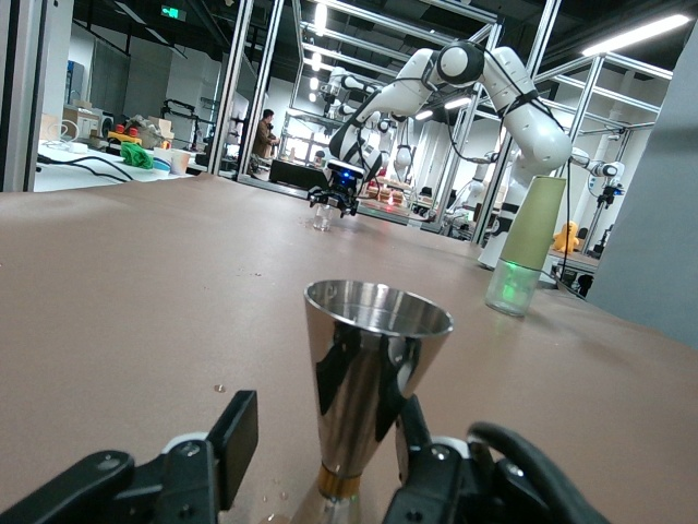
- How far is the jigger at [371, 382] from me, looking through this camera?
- Roughly 12.5cm
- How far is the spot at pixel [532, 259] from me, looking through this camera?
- Roughly 69.4cm
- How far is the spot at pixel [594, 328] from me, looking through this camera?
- Roughly 77.6cm
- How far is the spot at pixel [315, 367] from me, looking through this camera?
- Roughly 13.4cm
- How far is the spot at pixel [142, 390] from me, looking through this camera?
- Roughly 25.5cm
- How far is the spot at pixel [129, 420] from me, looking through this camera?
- Roughly 22.6cm
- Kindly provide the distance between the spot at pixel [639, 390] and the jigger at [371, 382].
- Roughly 51.1cm
